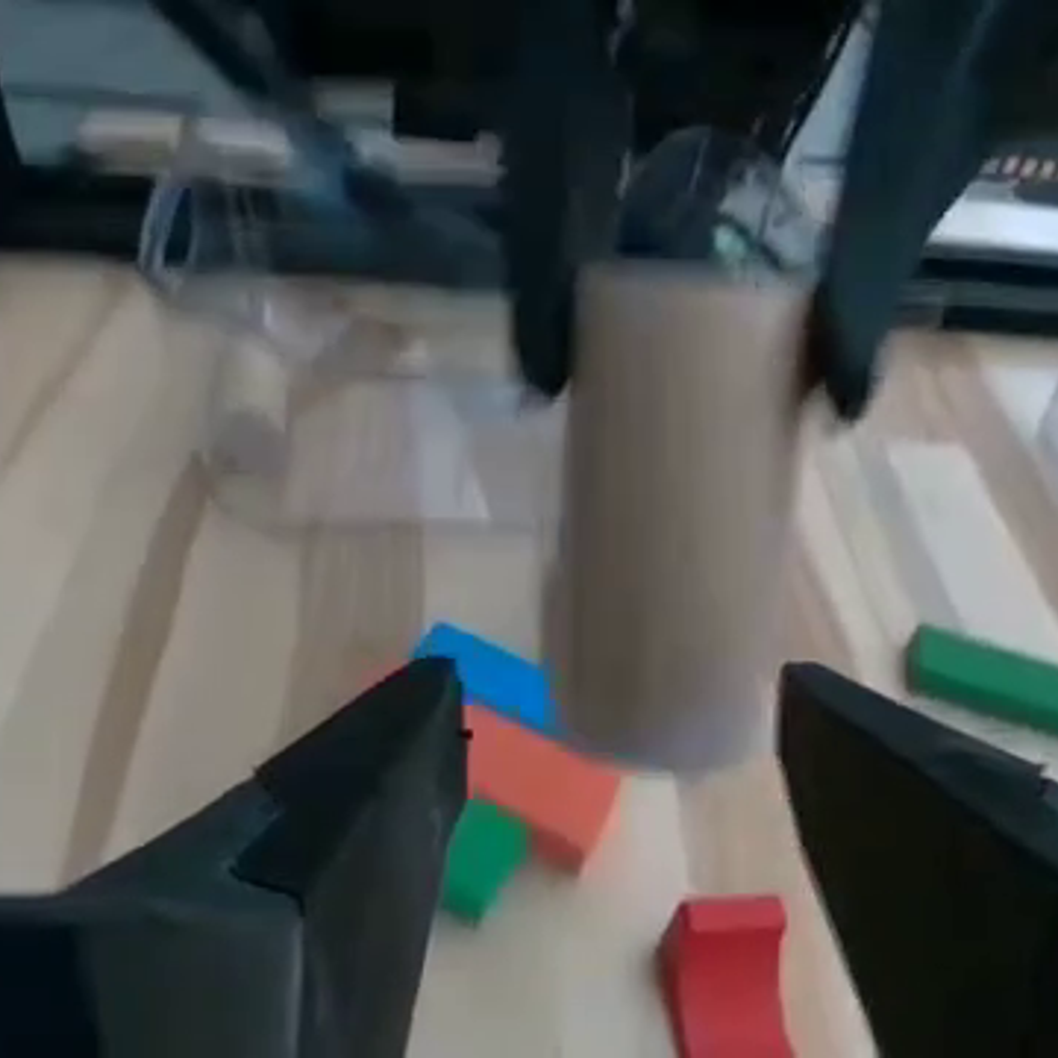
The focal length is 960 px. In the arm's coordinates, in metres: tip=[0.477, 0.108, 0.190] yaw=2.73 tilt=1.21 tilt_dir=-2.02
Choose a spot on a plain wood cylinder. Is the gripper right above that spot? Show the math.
Plain wood cylinder: pixel (683, 504)
Where the gripper would land: (604, 786)
Error right in the image: about 0.005 m
Error up in the image: about 0.016 m
Image right, in the arm's axes = (cos(yaw), sin(yaw)) = (cos(2.73), sin(2.73)) = (-0.916, 0.400)
Image up, in the arm's axes = (-sin(yaw), cos(yaw)) = (-0.400, -0.916)
Move = error right * image right + error up * image up = 0.005 * (-0.916, 0.400) + 0.016 * (-0.400, -0.916) = (-0.011, -0.013) m
New position = tip + move = (0.477, 0.108) + (-0.011, -0.013) = (0.466, 0.095) m
Length of the move = sqrt((-0.011)^2 + (-0.013)^2) = 0.017 m
Lined up (within 0.02 m)? 0.017 < 0.02, so yes
